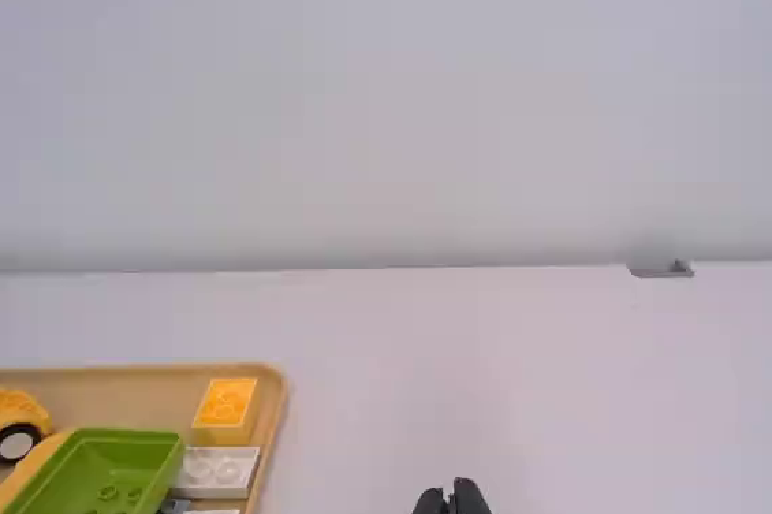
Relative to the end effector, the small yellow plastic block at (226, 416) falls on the left.
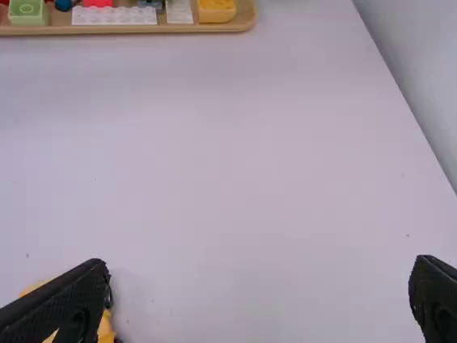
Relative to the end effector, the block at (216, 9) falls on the left.
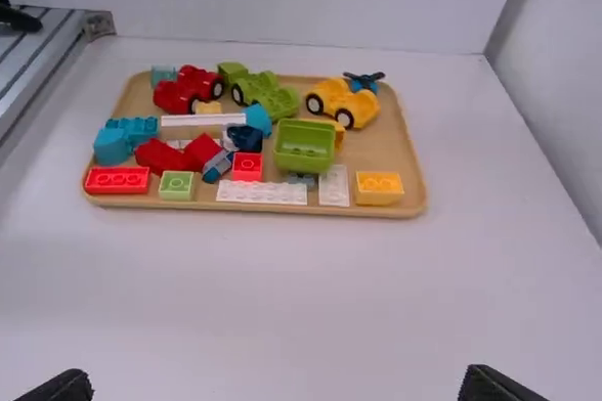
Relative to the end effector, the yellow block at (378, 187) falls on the right.
